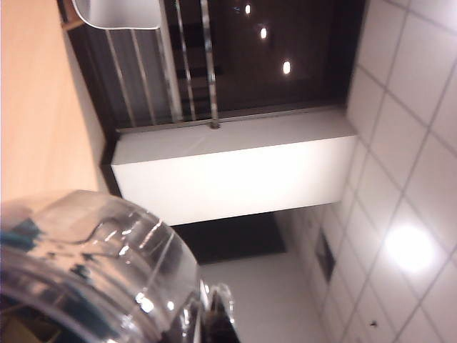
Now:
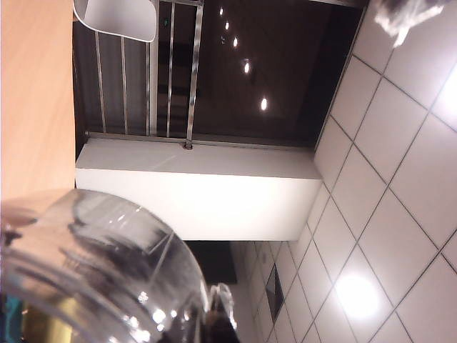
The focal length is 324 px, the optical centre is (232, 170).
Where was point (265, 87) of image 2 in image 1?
[286, 49]
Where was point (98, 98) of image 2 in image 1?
[122, 94]
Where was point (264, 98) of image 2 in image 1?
[286, 62]
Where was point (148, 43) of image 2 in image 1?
[157, 31]
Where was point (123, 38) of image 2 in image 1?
[133, 31]
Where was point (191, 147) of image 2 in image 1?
[218, 126]
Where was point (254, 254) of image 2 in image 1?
[299, 220]
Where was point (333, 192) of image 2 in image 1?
[371, 146]
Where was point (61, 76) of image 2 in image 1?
[60, 79]
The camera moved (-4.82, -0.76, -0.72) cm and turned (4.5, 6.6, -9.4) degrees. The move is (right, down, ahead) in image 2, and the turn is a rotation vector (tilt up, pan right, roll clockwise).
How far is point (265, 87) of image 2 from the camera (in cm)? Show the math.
Same point in image 1: (286, 49)
Lens distortion: small
With the camera's turn undone = (286, 49) rotated by (-4.5, -6.6, 9.4) degrees = (264, 86)
Shift in x = 264 - 265 = -1 px, too small to triangulate
Estimated depth: about 325.2 cm
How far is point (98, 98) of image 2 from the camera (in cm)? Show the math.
Same point in image 1: (122, 94)
Lens distortion: small
With the camera's turn undone = (122, 94) rotated by (-4.5, -6.6, 9.4) degrees = (94, 97)
Shift in x = 94 - 98 = -4 px, too small to triangulate
Estimated depth: about 314.9 cm
